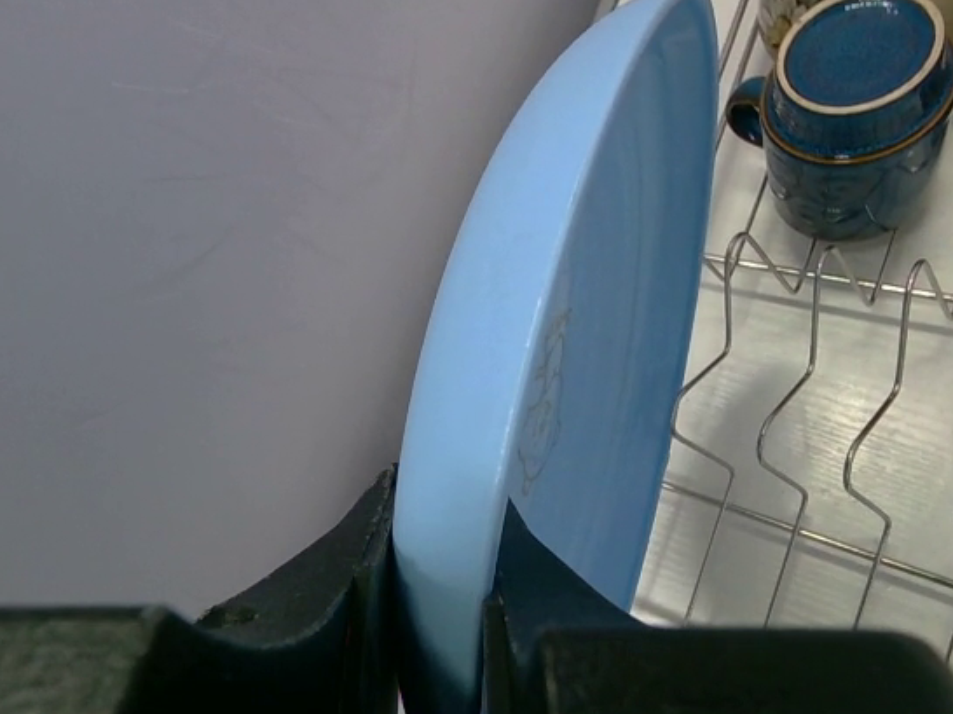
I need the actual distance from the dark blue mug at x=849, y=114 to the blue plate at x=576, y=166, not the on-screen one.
0.186 m.
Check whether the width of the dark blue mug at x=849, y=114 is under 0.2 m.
Yes.
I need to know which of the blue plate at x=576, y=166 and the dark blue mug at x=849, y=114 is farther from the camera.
The dark blue mug.
